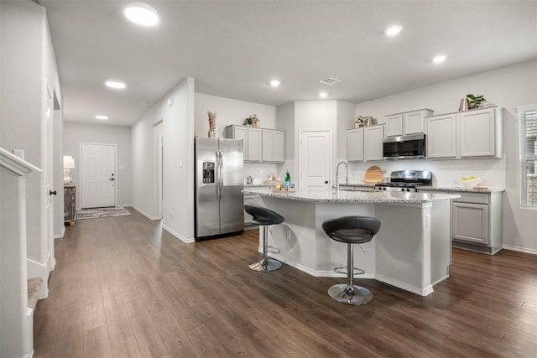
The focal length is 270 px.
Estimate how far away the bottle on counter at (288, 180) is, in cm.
375.8
